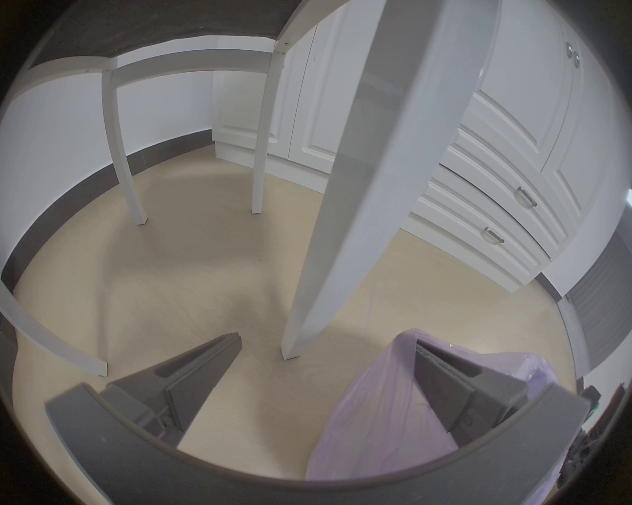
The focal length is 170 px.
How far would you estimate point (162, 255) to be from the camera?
29.3 centimetres

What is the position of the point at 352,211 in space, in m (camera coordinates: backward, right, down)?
(-0.053, 0.012, -0.013)

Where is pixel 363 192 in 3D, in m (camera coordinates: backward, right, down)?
(-0.047, 0.014, -0.017)

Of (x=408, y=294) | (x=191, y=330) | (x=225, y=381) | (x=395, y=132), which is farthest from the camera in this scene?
(x=408, y=294)

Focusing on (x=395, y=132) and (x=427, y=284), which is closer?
(x=395, y=132)

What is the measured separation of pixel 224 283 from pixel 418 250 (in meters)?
0.577

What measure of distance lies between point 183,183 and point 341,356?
70.2 centimetres

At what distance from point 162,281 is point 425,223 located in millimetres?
761

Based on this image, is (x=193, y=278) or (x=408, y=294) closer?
(x=193, y=278)

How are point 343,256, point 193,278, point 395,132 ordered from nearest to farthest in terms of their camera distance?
point 395,132 → point 343,256 → point 193,278

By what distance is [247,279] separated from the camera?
0.313m

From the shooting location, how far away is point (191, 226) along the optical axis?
0.368 meters

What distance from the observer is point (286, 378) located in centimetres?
21.5

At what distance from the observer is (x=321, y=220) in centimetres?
7.5

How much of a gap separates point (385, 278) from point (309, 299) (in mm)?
356

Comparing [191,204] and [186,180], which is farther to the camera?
[186,180]

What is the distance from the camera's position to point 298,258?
380 mm

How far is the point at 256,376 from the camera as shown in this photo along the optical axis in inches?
8.13

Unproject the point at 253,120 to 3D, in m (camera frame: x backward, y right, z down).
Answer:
(-0.499, -0.223, -0.484)

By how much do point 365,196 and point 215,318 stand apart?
0.297 metres

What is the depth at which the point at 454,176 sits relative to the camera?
0.396 metres

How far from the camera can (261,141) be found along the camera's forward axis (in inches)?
12.30

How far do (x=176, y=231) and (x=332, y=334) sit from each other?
42.1 centimetres
